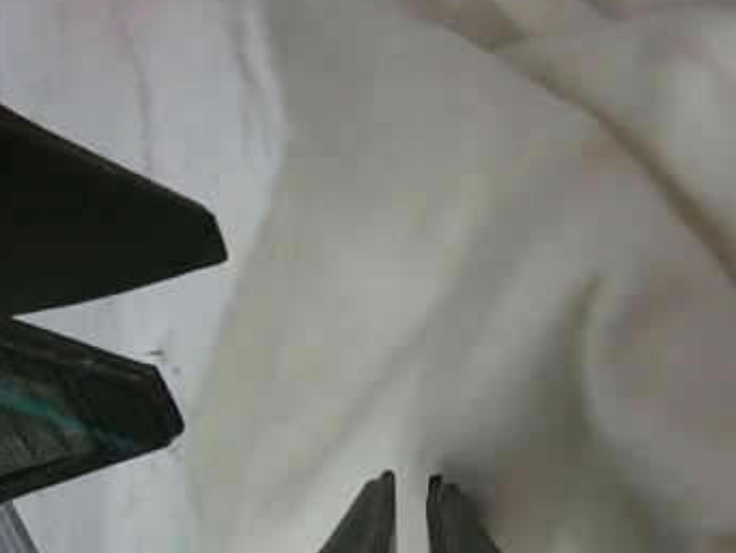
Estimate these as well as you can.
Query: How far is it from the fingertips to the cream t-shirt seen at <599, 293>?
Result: approximately 1.9in
